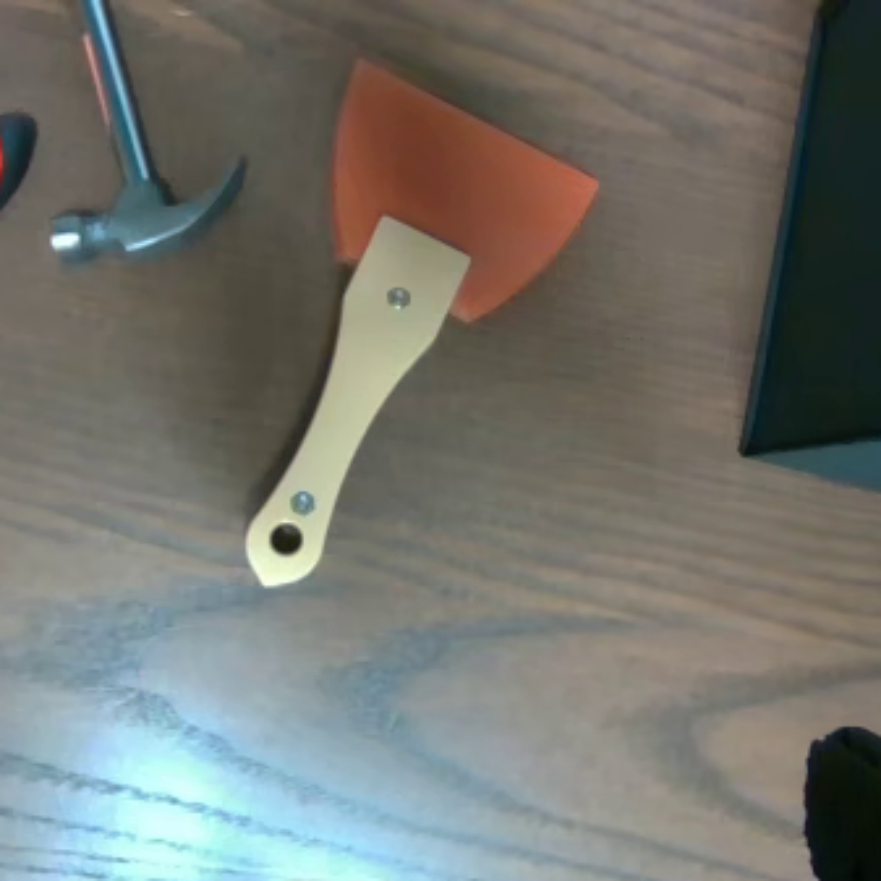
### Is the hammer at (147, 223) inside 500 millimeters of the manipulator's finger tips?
yes

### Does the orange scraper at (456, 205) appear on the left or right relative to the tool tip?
right

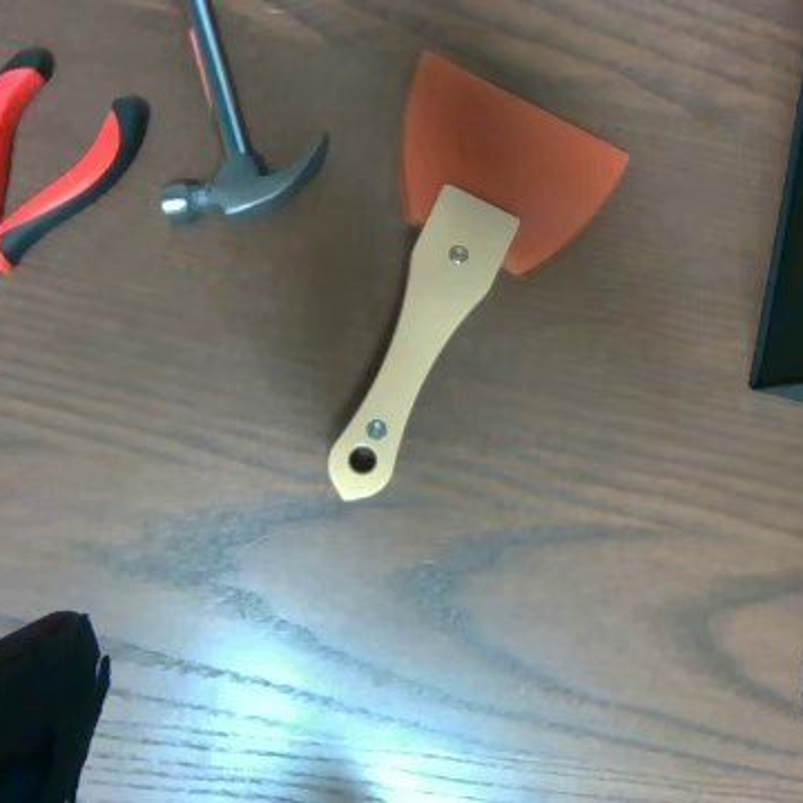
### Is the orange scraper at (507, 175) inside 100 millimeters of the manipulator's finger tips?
no

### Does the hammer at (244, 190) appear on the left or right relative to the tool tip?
left

